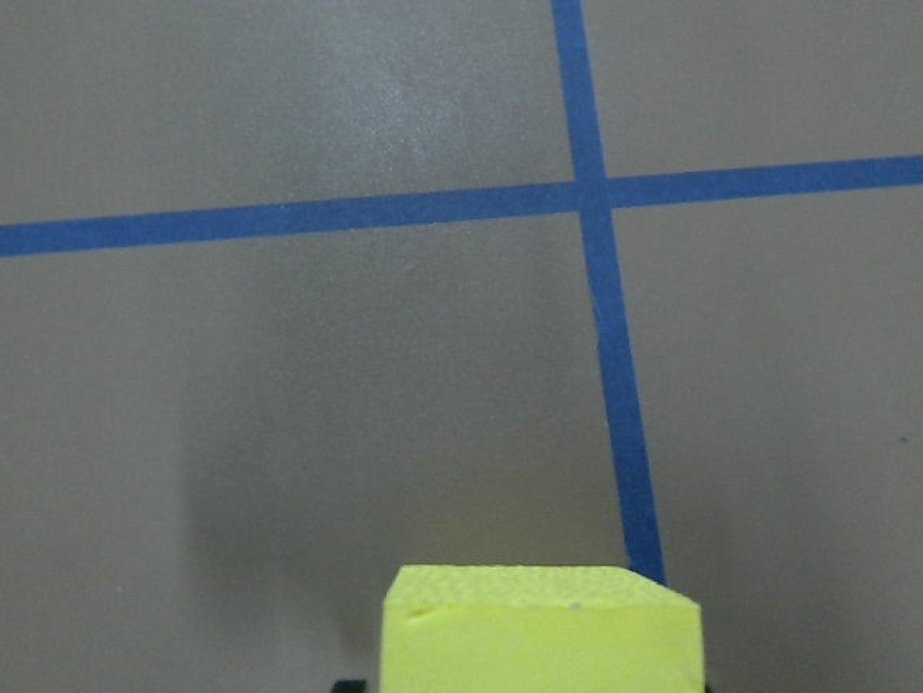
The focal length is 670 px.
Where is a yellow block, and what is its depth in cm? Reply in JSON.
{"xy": [469, 628], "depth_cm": 12.8}
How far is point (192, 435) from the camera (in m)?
0.190
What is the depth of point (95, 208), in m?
0.203
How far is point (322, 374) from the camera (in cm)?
19.5
